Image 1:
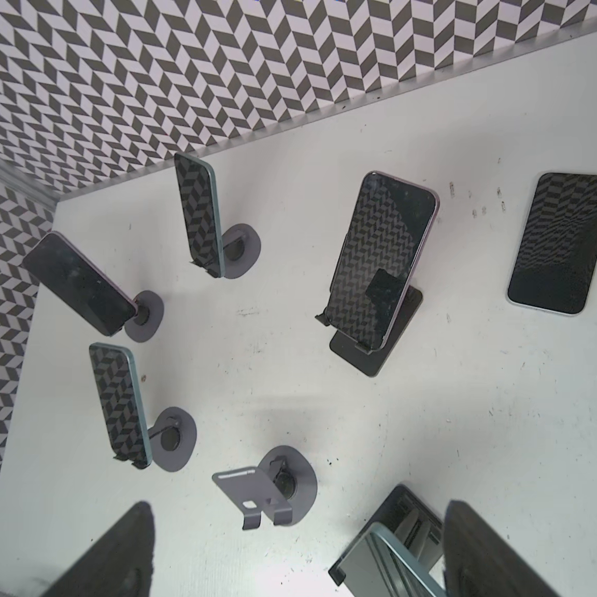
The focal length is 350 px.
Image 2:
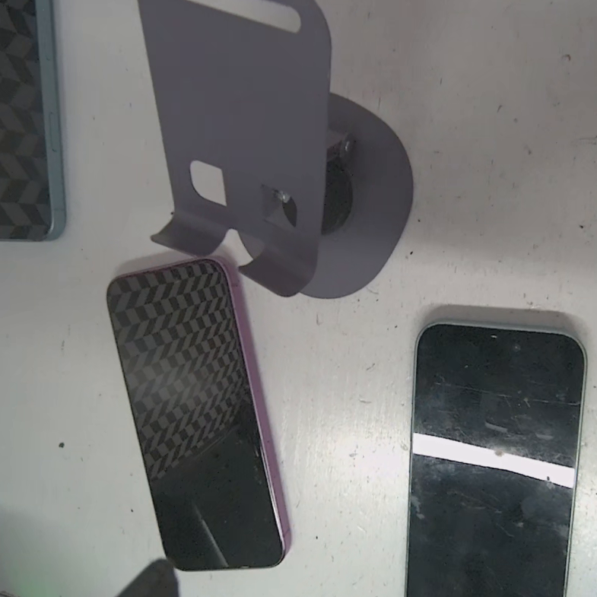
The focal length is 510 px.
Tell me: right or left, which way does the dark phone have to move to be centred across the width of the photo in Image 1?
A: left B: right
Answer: A
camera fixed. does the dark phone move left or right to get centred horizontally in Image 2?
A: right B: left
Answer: A
